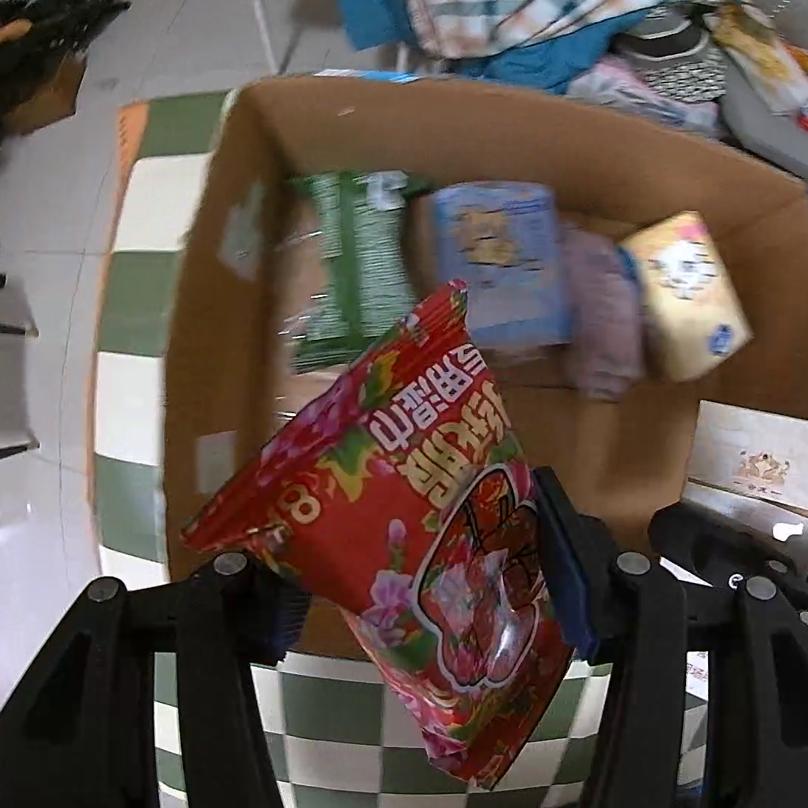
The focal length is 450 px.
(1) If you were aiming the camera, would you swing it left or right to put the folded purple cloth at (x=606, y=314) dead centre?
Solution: right
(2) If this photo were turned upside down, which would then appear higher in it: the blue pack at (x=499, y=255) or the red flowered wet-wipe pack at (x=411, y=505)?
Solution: the red flowered wet-wipe pack
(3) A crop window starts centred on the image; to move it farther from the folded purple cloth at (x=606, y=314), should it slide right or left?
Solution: left
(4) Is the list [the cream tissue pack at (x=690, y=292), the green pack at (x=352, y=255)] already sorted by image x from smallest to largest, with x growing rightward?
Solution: no
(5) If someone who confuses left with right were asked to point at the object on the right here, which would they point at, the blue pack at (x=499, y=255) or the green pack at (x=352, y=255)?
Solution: the green pack
